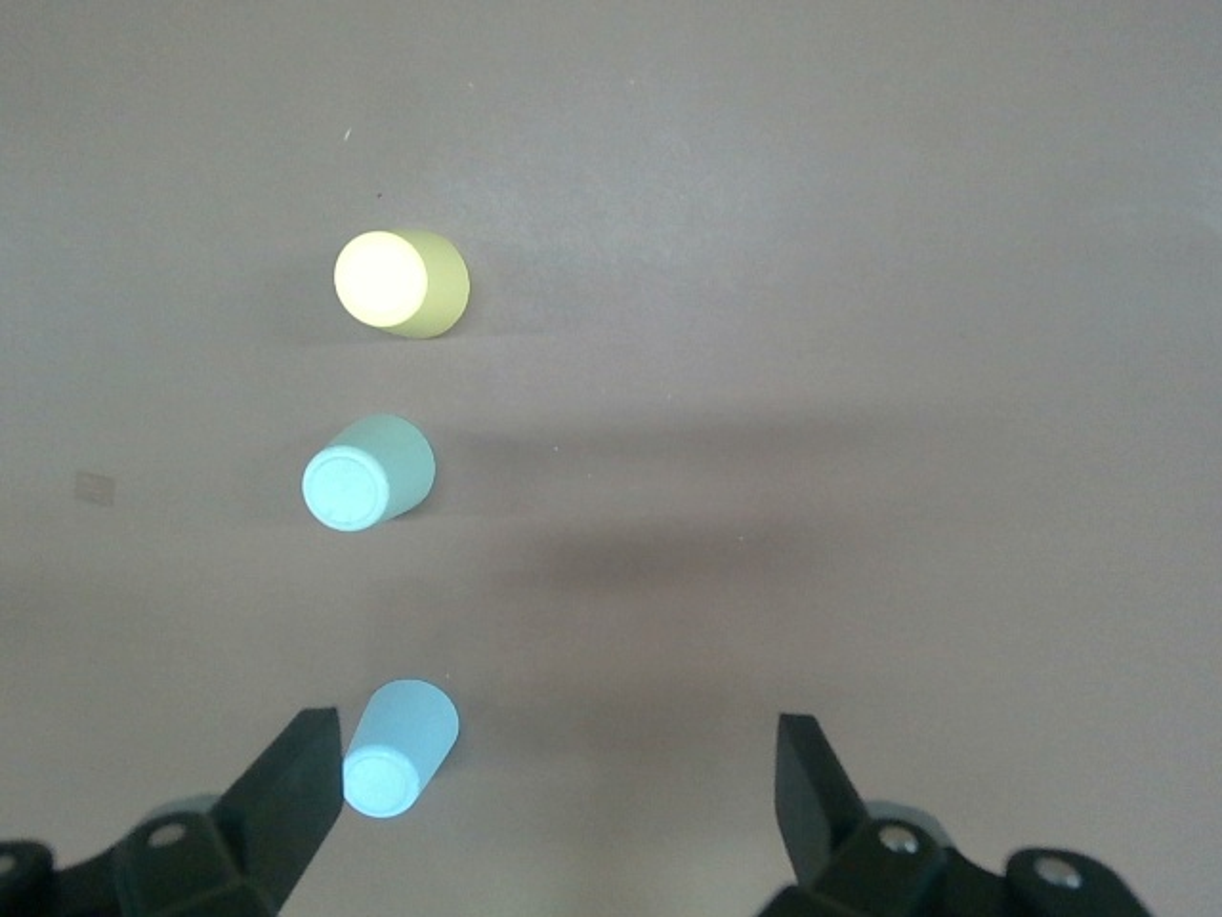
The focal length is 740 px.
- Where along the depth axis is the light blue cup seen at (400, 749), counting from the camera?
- around 51.2 centimeters
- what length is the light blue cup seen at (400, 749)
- around 10.3 centimeters
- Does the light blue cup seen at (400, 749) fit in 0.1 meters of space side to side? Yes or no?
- yes
